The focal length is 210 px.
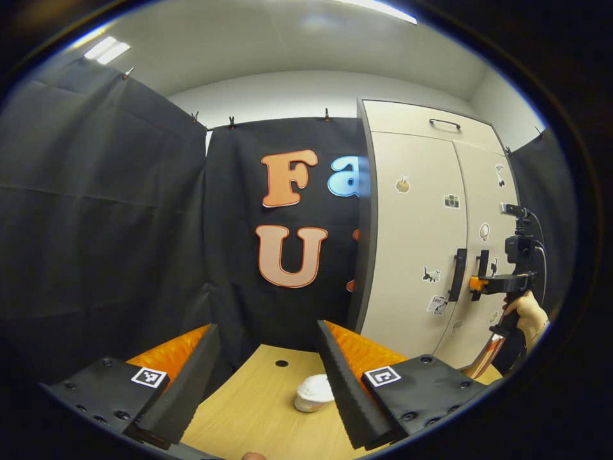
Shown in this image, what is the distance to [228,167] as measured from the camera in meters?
0.998

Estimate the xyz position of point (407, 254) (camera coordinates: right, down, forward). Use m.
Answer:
(0.258, 0.067, 0.468)

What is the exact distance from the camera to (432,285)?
1.477 feet

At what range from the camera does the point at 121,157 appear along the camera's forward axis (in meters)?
0.408

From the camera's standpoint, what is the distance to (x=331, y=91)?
130.3 cm

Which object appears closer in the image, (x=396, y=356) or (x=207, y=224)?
(x=396, y=356)

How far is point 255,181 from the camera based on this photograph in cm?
100.0

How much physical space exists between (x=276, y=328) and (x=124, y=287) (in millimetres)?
807

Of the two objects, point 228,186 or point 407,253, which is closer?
point 407,253

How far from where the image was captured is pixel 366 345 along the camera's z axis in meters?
0.110

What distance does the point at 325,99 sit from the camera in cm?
130.0

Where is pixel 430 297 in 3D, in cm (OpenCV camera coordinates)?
(34.3, 19.6, 45.0)

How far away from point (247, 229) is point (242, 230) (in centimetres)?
2.7

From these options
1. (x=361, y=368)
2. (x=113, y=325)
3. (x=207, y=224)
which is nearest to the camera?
(x=361, y=368)

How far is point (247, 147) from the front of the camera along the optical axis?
1013 millimetres

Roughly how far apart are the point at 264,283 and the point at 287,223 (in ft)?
1.217

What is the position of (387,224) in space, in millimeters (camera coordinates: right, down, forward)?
(202, -15, 480)

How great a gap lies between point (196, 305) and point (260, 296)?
0.336 metres

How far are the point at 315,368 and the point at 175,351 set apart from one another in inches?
38.52

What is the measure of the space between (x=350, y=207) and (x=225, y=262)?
0.702 m

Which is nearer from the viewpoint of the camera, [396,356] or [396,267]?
[396,356]

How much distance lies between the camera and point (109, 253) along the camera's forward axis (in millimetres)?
385

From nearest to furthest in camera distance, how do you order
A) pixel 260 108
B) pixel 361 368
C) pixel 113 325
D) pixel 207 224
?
pixel 361 368
pixel 113 325
pixel 207 224
pixel 260 108
